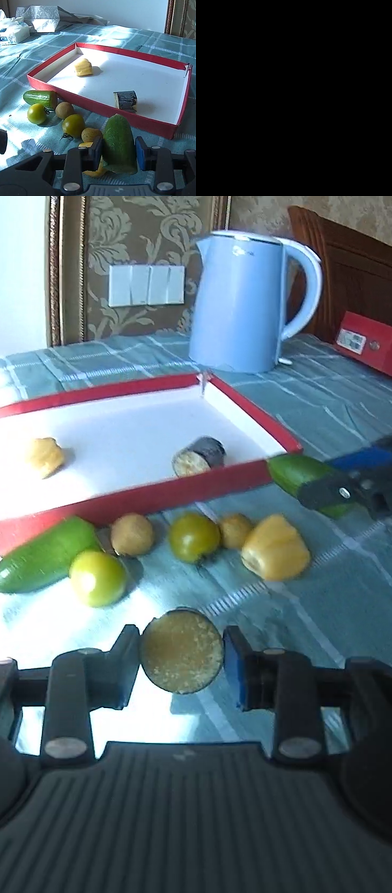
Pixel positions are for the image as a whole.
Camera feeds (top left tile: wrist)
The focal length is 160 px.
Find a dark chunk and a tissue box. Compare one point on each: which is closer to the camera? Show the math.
Dark chunk: at (126, 101), depth: about 24.9 cm
Tissue box: at (13, 34), depth: about 51.0 cm
Depths: 24.9 < 51.0
Closer: dark chunk
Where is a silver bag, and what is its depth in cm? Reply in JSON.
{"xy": [43, 17], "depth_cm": 56.8}
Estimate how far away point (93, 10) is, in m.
0.74
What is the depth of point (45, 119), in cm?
24.5
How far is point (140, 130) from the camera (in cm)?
24.6
